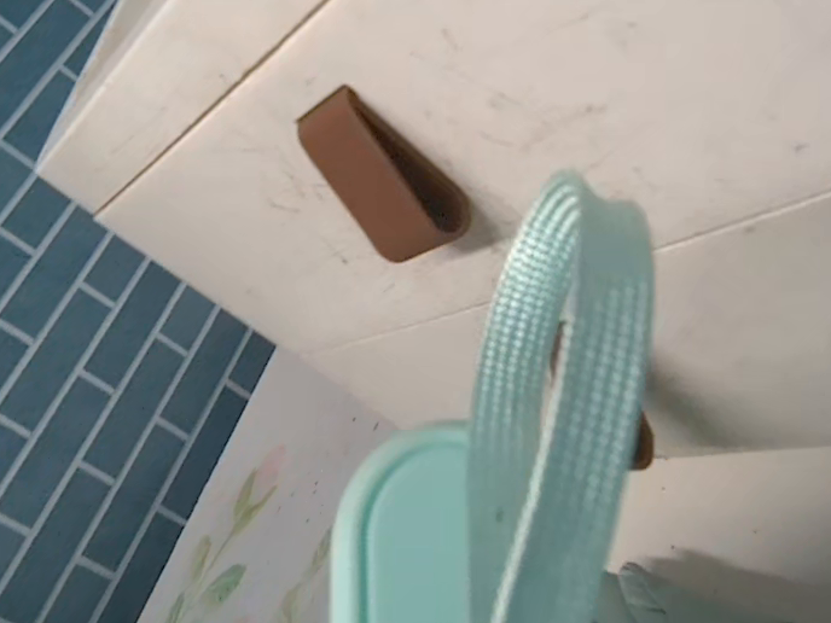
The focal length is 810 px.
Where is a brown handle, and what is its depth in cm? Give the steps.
Position in the image: (397, 196)
Endpoints: (327, 97), (436, 245)
Size in pixels = √((436 − 327)² + (245 − 97)²) = 184 px
Actual size ≈ 3.6 cm
Distance = focal length × actual size / size in pixels = 810 × 3.6 / 184 = 15.8 cm
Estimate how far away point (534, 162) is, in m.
0.158
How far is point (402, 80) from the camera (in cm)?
15.2
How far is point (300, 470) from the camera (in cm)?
58.6
